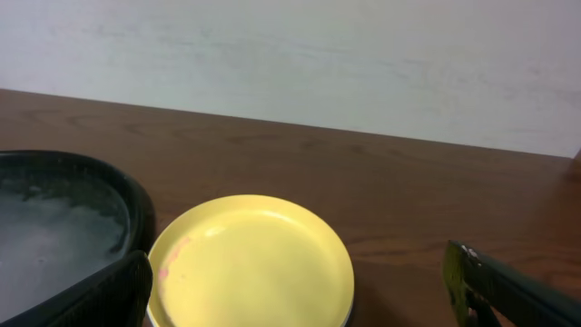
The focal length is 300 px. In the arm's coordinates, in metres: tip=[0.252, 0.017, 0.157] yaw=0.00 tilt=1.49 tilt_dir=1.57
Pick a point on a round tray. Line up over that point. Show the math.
Round tray: pixel (77, 207)
Going straight down, the gripper lands: below the image
Gap right in the image: about -0.234 m
Gap up in the image: about 0.205 m
Image right, in the arm's axes = (cos(yaw), sin(yaw)) = (cos(0.00), sin(0.00)) = (1.000, 0.000)
Image up, in the arm's axes = (-sin(yaw), cos(yaw)) = (0.000, 1.000)
Move = gap right * image right + gap up * image up = -0.234 * (1.000, 0.000) + 0.205 * (0.000, 1.000) = (-0.234, 0.205) m
New position = tip + move = (0.252, 0.017) + (-0.234, 0.205) = (0.018, 0.222) m
Distance to move = sqrt((-0.234)^2 + 0.205^2) = 0.311 m
Already lined up (within 0.02 m)? 0.311 >= 0.02, so no
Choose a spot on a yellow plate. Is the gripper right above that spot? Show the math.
Yellow plate: pixel (249, 257)
Going straight down, the gripper lands: below the image
Gap right in the image: about -0.026 m
Gap up in the image: about 0.150 m
Image right, in the arm's axes = (cos(yaw), sin(yaw)) = (cos(0.00), sin(0.00)) = (1.000, 0.000)
Image up, in the arm's axes = (-sin(yaw), cos(yaw)) = (0.000, 1.000)
Move = gap right * image right + gap up * image up = -0.026 * (1.000, 0.000) + 0.150 * (0.000, 1.000) = (-0.026, 0.150) m
New position = tip + move = (0.252, 0.017) + (-0.026, 0.150) = (0.226, 0.167) m
Distance to move = sqrt((-0.026)^2 + 0.150^2) = 0.152 m
Lined up (within 0.02 m)? 0.152 >= 0.02, so no
